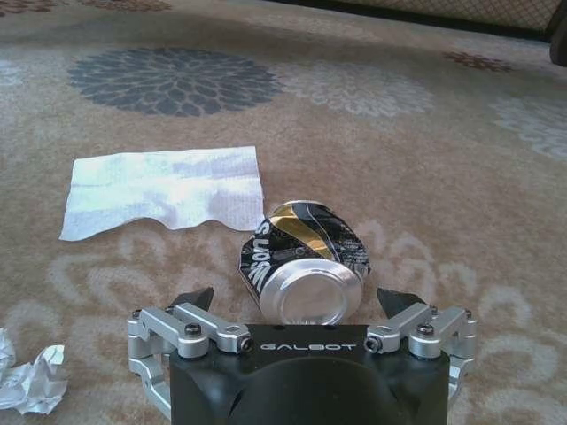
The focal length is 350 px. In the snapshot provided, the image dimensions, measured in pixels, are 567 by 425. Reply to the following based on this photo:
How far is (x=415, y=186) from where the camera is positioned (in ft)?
1.37

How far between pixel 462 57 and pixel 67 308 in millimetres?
1204

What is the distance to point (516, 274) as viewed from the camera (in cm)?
31.5

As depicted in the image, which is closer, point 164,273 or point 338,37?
point 164,273

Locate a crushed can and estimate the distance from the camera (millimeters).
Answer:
(303, 262), 219 millimeters

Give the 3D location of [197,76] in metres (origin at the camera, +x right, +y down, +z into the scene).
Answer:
(-0.152, -0.257, 0.643)

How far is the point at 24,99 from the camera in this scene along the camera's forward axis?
49.2 cm

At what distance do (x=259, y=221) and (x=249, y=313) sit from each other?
102 millimetres

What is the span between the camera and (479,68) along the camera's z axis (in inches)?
37.50

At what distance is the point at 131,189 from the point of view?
1.097 ft

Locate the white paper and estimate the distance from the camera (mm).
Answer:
(166, 189), 336 mm

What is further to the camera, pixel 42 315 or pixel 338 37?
pixel 338 37

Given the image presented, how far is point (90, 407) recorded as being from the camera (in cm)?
19.2

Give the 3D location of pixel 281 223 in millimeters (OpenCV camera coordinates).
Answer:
(2, 6, 246)

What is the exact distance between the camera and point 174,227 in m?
0.31

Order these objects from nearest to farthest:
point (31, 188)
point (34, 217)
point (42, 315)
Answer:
point (42, 315) → point (34, 217) → point (31, 188)

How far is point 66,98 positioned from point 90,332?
0.42m

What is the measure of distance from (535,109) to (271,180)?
0.65 meters

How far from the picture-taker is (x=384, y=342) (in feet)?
0.43
